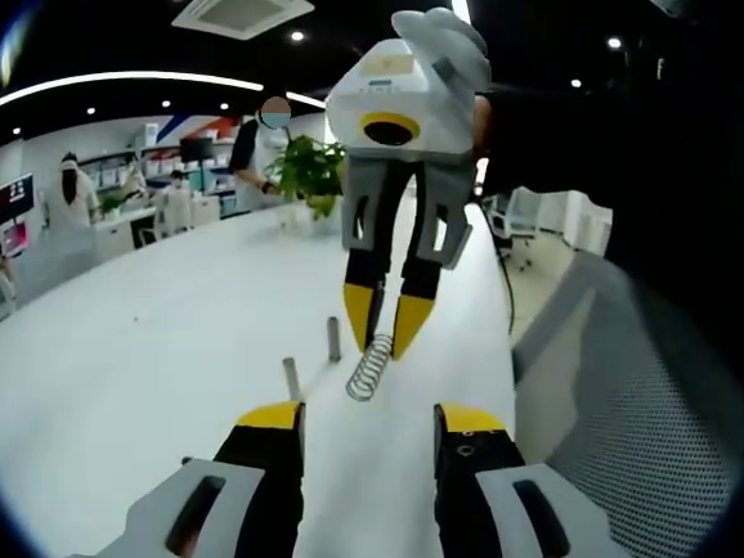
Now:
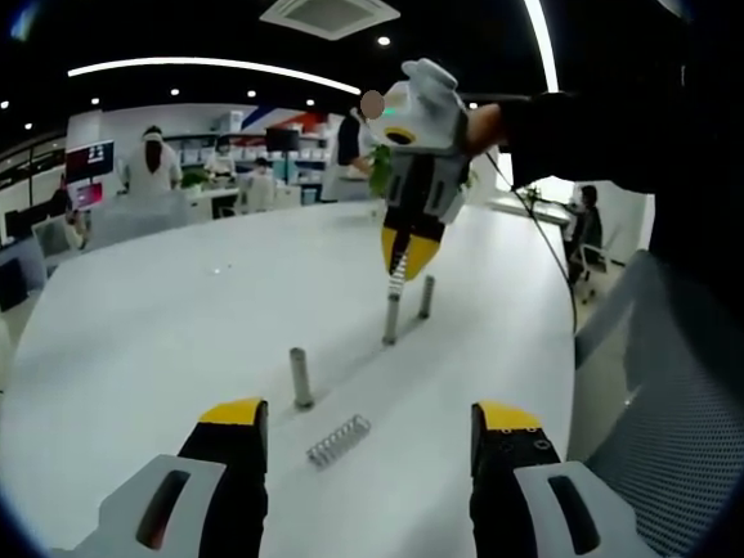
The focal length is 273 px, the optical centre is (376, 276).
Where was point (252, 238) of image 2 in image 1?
[161, 273]
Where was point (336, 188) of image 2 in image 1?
[249, 194]
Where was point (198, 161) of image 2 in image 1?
[116, 182]
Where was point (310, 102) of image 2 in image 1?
[224, 106]
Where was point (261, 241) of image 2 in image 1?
[169, 276]
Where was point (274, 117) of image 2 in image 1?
[189, 126]
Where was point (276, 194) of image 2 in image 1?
[193, 208]
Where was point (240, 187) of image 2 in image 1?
[157, 205]
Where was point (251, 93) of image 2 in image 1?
[166, 103]
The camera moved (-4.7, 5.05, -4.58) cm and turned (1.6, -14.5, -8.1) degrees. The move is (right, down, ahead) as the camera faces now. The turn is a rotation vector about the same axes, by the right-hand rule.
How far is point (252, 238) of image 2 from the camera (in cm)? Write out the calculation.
Same point in image 1: (161, 273)
Lens distortion: too large to triangulate
Depth ≈ 71.5 cm
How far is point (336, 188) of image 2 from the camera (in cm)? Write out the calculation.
Same point in image 1: (249, 194)
Lens distortion: too large to triangulate
Depth ≈ 165.0 cm
